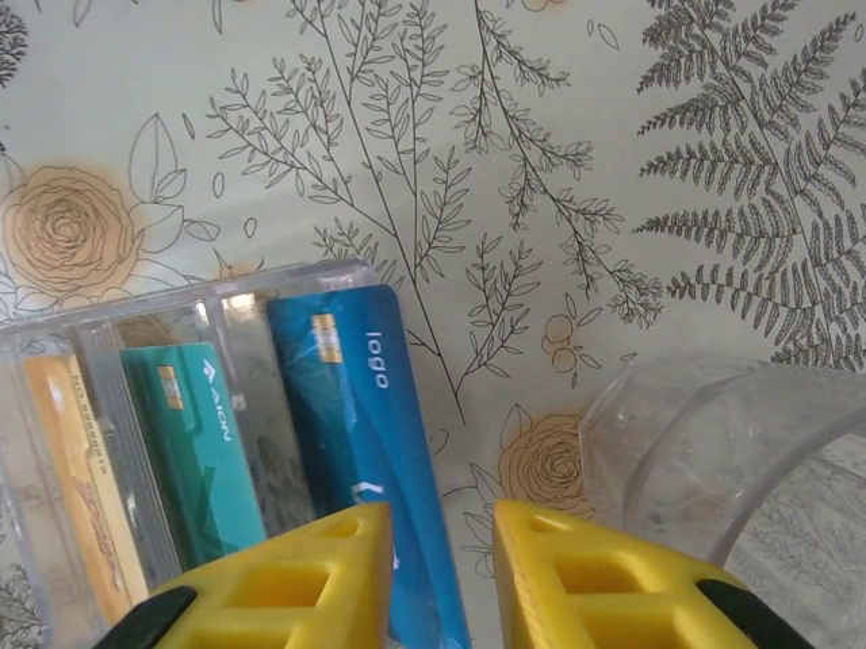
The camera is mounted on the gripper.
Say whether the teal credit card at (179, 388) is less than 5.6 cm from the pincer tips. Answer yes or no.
no

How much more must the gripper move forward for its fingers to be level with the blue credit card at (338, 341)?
About 1.1 in along the axis.

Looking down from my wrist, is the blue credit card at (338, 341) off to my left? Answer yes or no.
yes

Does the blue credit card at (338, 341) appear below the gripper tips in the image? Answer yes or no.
No.

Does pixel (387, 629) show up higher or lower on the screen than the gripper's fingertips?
Pixel (387, 629) is lower in the photo.

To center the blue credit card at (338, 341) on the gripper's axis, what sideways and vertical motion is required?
Shift 0.8 in left and 0.9 in up.

